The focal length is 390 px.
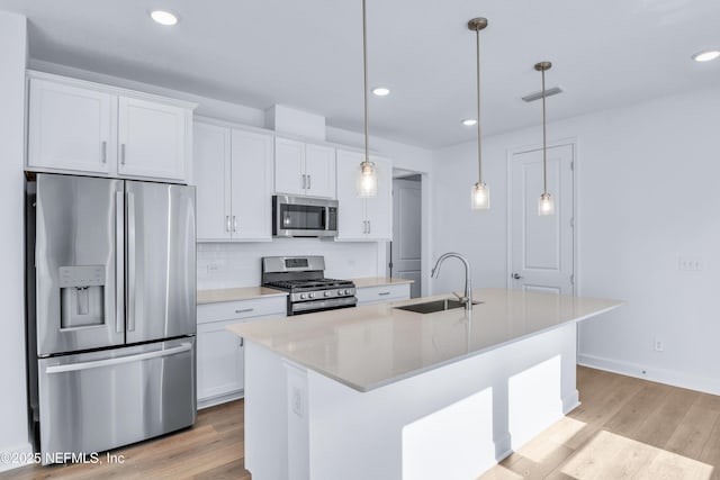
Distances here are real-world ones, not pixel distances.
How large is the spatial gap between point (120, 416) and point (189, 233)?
1.25m

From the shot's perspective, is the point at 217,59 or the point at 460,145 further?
the point at 460,145

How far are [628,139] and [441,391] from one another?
344cm

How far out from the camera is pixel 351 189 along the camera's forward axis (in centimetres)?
436

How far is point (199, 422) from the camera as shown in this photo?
292 cm

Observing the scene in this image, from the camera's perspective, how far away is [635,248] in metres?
3.86

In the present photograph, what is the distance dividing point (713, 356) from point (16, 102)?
217 inches

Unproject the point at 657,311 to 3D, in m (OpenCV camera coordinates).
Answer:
(2.83, 0.68, 3.73)

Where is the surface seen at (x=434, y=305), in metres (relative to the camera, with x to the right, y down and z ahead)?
(0.55, 0.48, 2.89)

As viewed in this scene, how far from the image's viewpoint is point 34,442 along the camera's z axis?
2.43 meters

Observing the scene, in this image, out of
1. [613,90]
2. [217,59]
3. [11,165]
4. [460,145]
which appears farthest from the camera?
[460,145]

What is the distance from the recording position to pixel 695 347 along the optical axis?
3.52 meters

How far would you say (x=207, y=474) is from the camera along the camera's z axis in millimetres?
2256

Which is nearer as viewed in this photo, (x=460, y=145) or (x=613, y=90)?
(x=613, y=90)

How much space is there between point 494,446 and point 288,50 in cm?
291

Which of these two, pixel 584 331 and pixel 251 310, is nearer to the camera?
pixel 251 310

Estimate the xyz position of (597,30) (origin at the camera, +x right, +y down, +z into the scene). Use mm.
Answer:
(1506, -1324, 2486)

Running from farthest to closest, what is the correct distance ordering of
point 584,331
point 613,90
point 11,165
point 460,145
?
point 460,145 > point 584,331 > point 613,90 > point 11,165

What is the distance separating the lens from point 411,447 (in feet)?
5.85

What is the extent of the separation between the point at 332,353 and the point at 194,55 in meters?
2.41

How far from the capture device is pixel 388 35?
2.54m

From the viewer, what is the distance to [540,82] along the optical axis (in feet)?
10.9

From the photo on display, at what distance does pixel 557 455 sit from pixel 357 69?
303 centimetres
